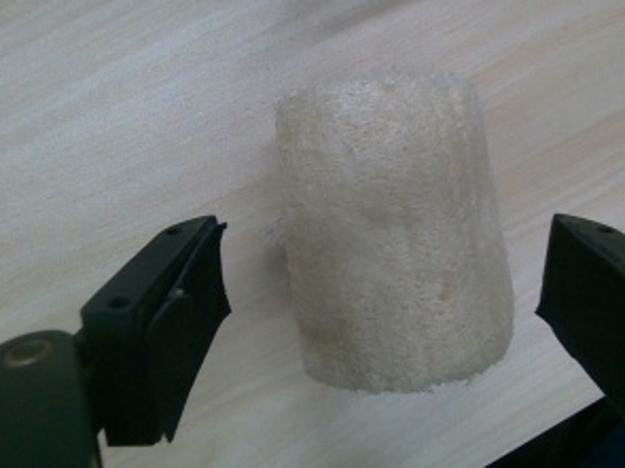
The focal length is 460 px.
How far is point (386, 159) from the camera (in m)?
0.108
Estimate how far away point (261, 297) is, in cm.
17.0
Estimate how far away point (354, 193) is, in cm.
10.9
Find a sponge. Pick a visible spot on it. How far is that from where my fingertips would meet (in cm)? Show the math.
Where the fingertips would meet: pixel (378, 244), depth ~ 11.4 cm
Sponge: pixel (399, 276), depth ~ 11.0 cm
Ahead = object depth - fingertip depth = 11.0 - 11.4 = -0.4 cm
Right of the fingertips ~ 0.5 cm
Down from the fingertips ~ 0.7 cm
Distance = sqrt(ahead**2 + right**2 + down**2) = sqrt((-0.4)**2 + 0.5**2 + 0.7**2) = 0.9 cm
